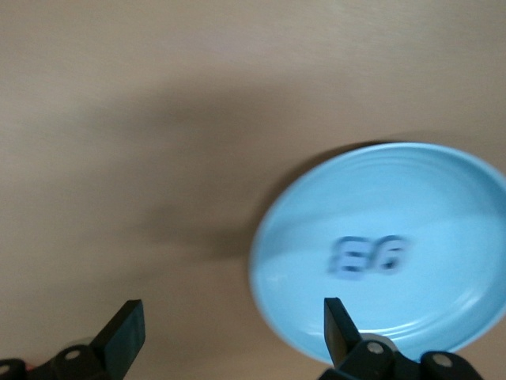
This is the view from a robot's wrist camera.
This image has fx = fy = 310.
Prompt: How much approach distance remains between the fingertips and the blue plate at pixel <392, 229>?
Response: 7.3 cm

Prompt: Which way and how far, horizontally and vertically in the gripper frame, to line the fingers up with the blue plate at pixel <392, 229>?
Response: 11.8 cm right / 2.2 cm up

